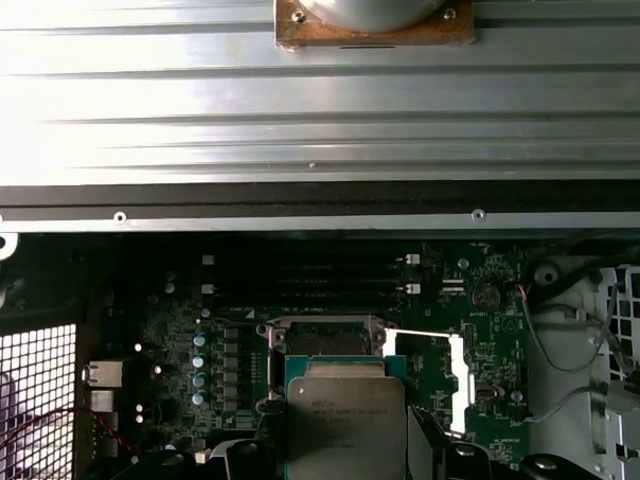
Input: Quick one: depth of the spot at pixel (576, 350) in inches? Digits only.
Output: 12.3
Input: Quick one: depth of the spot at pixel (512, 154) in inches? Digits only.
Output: 13.2
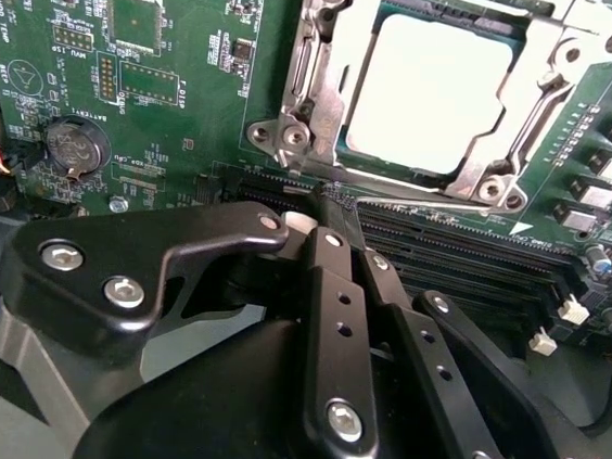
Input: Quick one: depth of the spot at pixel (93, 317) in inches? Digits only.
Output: 2.5
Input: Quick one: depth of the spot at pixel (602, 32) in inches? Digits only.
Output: 4.8
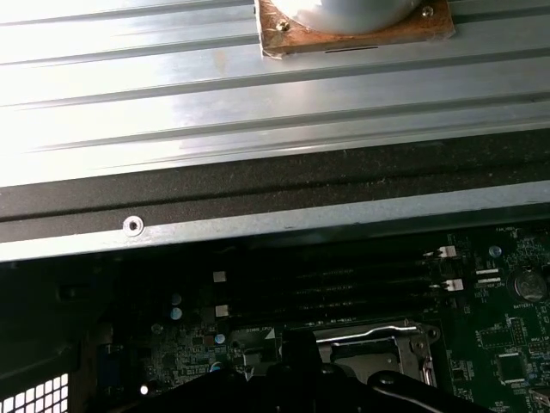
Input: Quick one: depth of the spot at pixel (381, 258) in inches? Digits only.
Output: 8.9
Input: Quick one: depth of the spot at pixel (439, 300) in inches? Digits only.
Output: 8.6
